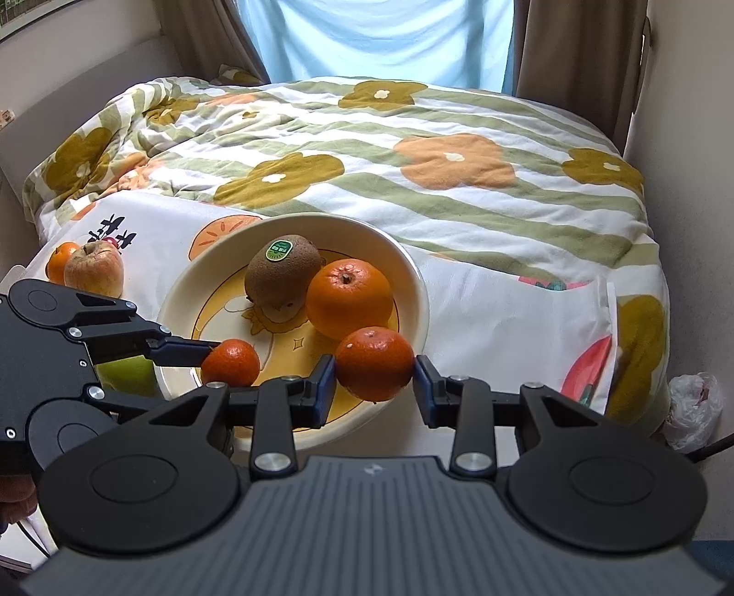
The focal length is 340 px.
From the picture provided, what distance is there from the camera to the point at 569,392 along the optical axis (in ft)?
0.61

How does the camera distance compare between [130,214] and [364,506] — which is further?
[130,214]

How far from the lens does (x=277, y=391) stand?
8.9 cm

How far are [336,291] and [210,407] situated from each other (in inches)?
5.49

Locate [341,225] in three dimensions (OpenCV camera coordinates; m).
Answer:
(-0.025, -0.046, 0.280)

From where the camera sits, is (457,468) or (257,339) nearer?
(457,468)

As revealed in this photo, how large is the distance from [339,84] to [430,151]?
23.74 inches

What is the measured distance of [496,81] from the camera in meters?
1.21

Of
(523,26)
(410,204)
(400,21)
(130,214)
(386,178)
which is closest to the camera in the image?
(130,214)

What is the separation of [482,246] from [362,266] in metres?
0.37

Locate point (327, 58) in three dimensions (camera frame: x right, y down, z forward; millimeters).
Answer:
(-203, -1047, 1352)

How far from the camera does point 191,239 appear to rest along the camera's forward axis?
335 mm

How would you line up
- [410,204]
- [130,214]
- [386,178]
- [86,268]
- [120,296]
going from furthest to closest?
1. [386,178]
2. [410,204]
3. [130,214]
4. [120,296]
5. [86,268]

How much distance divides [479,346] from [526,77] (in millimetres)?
1240

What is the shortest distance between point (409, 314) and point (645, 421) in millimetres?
519

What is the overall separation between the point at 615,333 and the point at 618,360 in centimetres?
26.1

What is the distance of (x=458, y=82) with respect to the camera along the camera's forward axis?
4.145ft

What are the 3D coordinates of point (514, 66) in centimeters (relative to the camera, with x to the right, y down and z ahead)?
(55.7, -83.9, 105.5)

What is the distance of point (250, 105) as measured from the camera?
3.407 ft

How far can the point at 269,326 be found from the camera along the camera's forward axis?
0.25 m

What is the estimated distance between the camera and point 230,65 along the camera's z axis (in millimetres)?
1444

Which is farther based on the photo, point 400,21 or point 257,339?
point 400,21

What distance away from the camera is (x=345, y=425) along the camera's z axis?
16.8 centimetres
